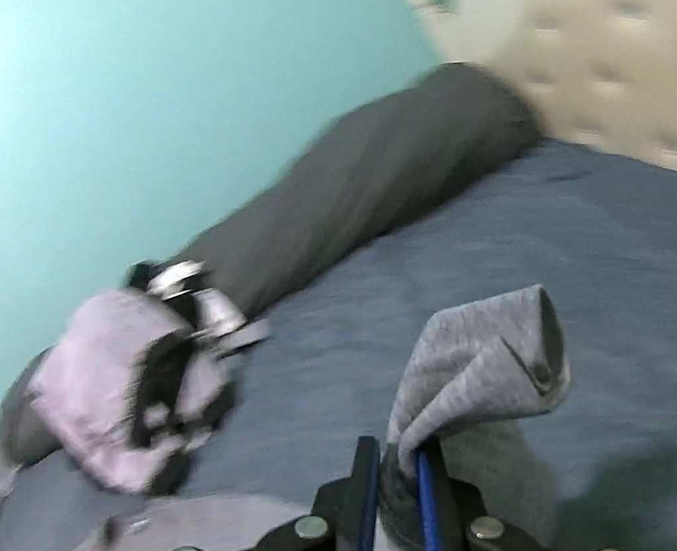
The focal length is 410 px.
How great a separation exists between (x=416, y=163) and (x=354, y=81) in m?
0.436

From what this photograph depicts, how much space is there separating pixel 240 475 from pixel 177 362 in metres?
0.250

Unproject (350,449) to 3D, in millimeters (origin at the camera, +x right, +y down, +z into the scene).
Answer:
(10, 189, 419)

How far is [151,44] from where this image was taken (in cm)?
91.1

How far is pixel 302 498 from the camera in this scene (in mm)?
394

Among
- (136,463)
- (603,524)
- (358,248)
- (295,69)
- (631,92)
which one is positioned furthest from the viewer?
(295,69)

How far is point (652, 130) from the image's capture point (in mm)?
420

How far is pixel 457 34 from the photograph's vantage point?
2.676 feet

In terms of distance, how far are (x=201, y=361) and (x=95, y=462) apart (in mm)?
276

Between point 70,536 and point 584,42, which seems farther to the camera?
point 70,536

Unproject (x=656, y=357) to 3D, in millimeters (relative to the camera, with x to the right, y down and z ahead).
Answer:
(269, 60, 265)

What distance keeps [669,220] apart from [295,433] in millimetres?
543

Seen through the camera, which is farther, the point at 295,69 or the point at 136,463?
the point at 295,69

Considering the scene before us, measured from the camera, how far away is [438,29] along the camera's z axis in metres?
0.892

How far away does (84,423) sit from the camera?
1.911 ft

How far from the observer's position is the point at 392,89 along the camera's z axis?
1014 mm

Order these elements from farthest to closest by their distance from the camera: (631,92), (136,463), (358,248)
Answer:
(358,248) → (136,463) → (631,92)

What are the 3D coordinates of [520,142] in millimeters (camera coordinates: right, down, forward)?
(327, -261, 685)

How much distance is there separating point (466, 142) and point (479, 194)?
101mm

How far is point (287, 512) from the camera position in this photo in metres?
0.357

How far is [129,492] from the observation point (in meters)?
0.525

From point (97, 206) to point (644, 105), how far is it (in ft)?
4.259
